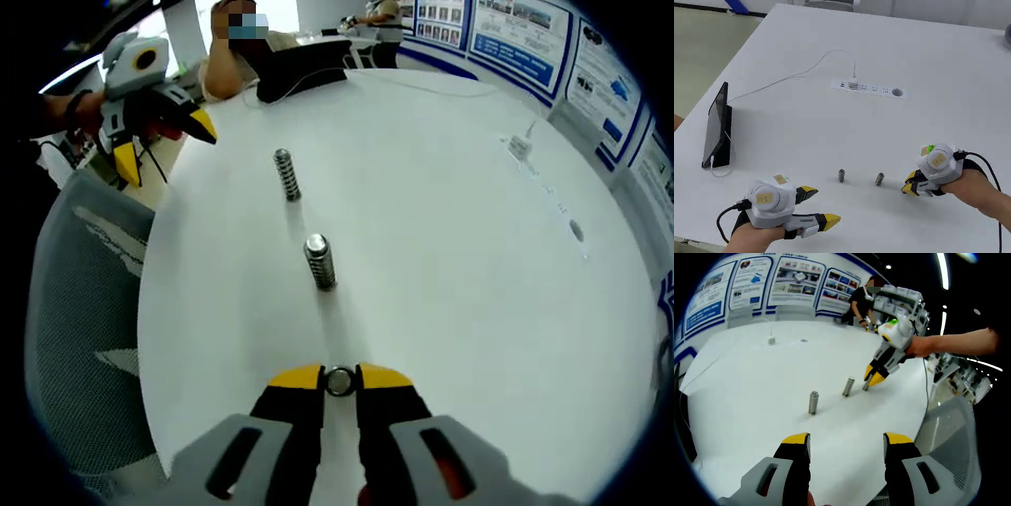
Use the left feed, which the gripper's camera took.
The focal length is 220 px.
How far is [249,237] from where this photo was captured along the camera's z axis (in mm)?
199

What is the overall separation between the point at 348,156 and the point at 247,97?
423 mm

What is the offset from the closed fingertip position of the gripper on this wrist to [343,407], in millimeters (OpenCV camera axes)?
(-3, 39, 4)

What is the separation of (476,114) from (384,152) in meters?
0.317

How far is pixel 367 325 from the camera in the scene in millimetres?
157

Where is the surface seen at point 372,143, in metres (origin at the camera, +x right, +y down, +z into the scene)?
(0.041, -0.156, 0.264)

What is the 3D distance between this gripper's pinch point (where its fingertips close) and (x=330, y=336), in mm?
32

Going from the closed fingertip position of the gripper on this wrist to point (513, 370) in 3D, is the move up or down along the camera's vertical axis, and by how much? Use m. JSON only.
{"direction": "down", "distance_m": 0.031}

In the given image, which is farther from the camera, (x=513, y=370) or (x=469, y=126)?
(x=469, y=126)

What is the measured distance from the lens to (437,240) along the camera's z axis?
0.623ft

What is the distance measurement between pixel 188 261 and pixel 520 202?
15.83 inches

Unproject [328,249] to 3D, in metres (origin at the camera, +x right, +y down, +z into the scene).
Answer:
(-0.007, -0.007, 0.128)

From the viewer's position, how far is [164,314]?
16.2 centimetres

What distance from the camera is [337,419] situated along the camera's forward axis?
0.125 meters

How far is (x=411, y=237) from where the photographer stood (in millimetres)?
191

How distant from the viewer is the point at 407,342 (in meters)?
0.150

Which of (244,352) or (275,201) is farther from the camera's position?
(275,201)

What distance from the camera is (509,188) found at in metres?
0.226

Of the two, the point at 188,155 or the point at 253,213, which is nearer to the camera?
the point at 253,213

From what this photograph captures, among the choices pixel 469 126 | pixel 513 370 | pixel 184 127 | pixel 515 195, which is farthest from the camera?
pixel 469 126

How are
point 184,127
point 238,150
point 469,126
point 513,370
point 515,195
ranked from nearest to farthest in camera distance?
point 513,370
point 184,127
point 515,195
point 238,150
point 469,126

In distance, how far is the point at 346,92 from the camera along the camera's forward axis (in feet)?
1.232

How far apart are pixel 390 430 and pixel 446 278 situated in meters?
0.146

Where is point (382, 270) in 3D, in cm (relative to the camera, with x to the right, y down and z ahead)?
(3.4, 0.8, 17.8)

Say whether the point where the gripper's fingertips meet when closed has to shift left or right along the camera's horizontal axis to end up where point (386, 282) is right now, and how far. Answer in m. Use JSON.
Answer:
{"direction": "right", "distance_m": 0.032}

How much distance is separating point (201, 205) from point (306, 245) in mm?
193

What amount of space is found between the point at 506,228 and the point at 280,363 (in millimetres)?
256
